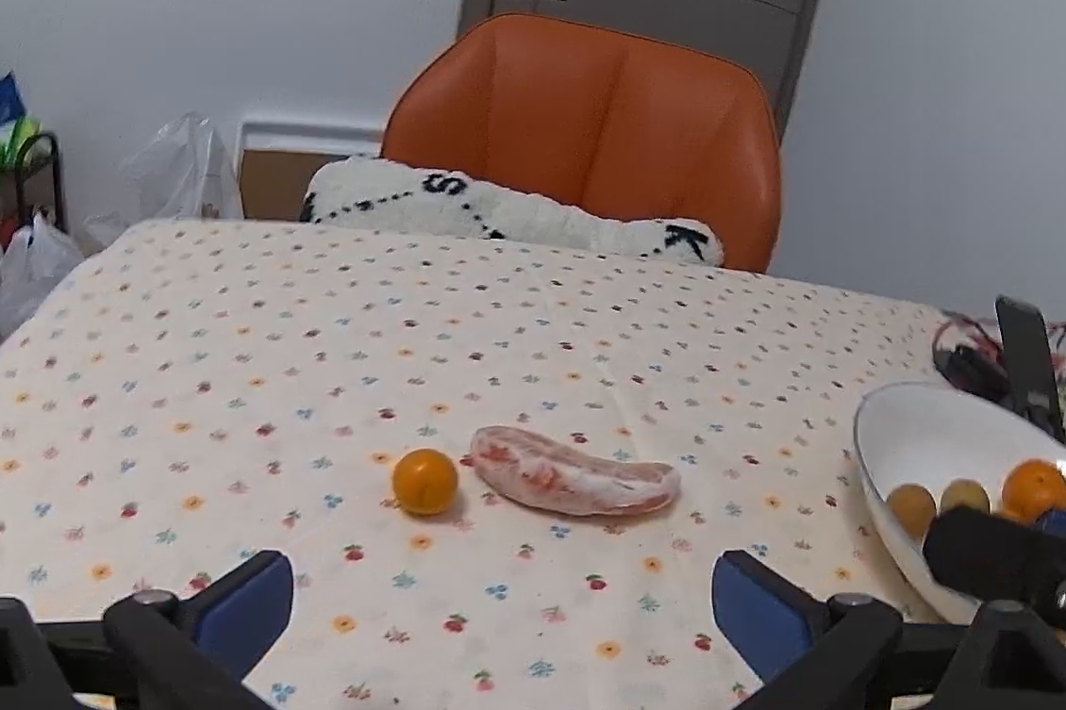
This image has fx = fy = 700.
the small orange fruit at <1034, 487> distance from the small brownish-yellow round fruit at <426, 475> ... 31.3 cm
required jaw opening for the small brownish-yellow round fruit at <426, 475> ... 2.5 cm
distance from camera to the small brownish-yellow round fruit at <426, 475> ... 26.2 cm
